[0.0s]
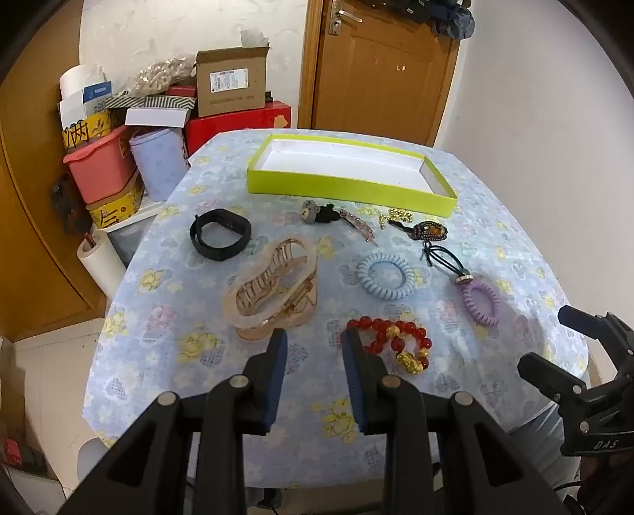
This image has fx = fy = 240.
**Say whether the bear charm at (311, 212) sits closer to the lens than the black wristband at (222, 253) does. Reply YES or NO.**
NO.

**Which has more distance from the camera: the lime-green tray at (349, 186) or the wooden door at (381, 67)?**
wooden door

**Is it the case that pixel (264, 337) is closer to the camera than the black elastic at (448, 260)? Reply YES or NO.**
YES.

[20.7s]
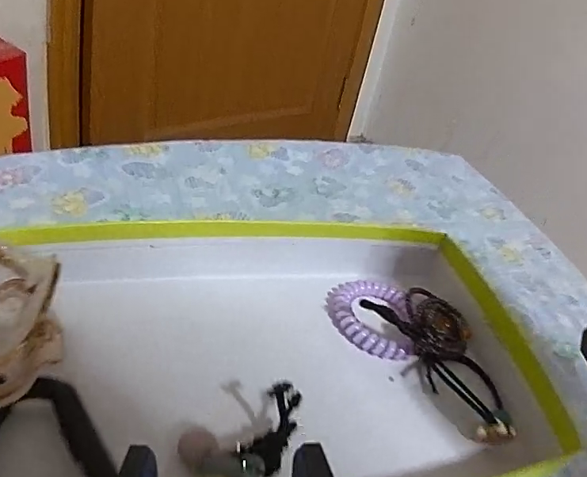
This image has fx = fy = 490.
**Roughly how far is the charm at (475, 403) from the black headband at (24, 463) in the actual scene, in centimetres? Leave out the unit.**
19.3

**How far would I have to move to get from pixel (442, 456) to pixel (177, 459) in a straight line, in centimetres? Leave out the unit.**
11.5

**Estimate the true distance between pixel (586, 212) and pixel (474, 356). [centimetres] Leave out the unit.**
102.7

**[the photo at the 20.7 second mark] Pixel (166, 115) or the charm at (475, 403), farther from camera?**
pixel (166, 115)

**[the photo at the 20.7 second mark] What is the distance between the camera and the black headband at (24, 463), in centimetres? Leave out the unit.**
14.3

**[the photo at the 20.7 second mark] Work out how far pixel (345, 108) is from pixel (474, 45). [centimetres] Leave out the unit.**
44.6

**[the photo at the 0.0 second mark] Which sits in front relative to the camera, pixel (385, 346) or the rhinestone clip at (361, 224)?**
pixel (385, 346)

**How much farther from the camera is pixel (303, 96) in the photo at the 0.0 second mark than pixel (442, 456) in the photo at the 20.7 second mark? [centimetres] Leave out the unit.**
66.7

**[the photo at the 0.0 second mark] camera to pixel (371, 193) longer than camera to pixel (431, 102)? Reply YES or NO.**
NO.

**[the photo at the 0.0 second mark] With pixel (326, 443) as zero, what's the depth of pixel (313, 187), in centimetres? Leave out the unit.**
16.2

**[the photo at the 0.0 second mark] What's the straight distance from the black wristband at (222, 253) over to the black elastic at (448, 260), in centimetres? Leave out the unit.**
23.6

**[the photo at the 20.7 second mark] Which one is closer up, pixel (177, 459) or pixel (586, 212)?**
pixel (177, 459)

